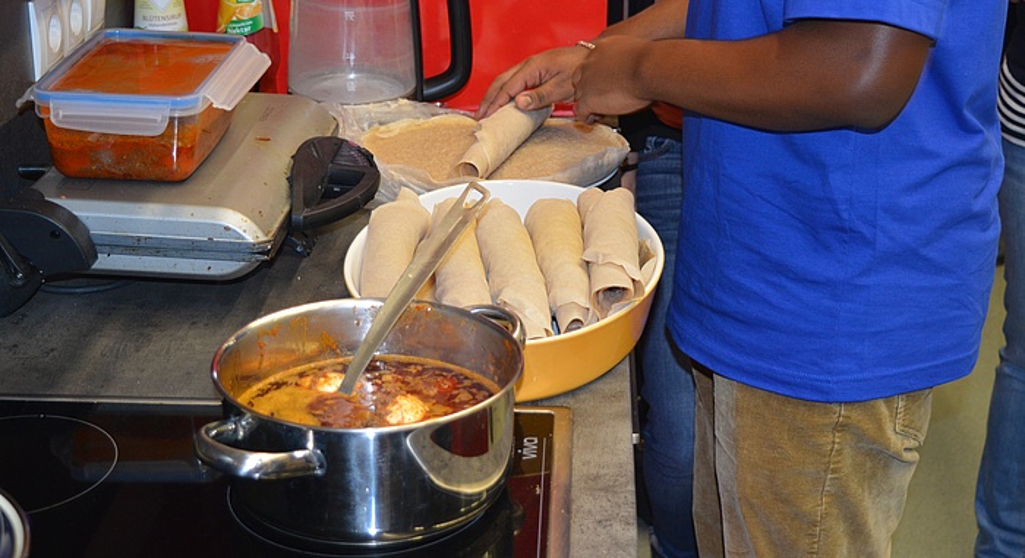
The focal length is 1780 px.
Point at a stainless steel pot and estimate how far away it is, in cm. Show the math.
Pixel: (366, 457)
Edges: (196, 448), (513, 410)
Size in the image = sqrt((513 - 196)**2 + (448 - 410)**2) = 319 px
Real size ~ 25.1 cm
Distance from the camera = focal length * real size / size in the image = 1780 * 25.1 / 319 = 140.1 cm
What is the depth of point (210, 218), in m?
1.751
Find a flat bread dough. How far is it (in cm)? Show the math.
Pixel: (456, 136)
Edges: (359, 142), (628, 148)
Size in the image = sqrt((628 - 359)**2 + (148 - 142)**2) = 269 px
Real size ~ 32.8 cm
Distance from the camera = focal length * real size / size in the image = 1780 * 32.8 / 269 = 217.0 cm
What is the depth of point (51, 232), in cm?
173.7
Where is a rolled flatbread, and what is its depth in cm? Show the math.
Pixel: (513, 267)
Edges: (488, 202), (539, 336)
Size in the image = sqrt((539 - 488)**2 + (336 - 202)**2) = 143 px
Real size ~ 14.1 cm
Distance from the camera = focal length * real size / size in the image = 1780 * 14.1 / 143 = 175.5 cm
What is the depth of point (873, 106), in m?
1.641
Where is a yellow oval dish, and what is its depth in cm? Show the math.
Pixel: (554, 350)
Edges: (422, 201), (624, 356)
Size in the image = sqrt((624 - 422)**2 + (356 - 201)**2) = 255 px
Real size ~ 23.9 cm
Distance from the camera = focal length * real size / size in the image = 1780 * 23.9 / 255 = 166.8 cm
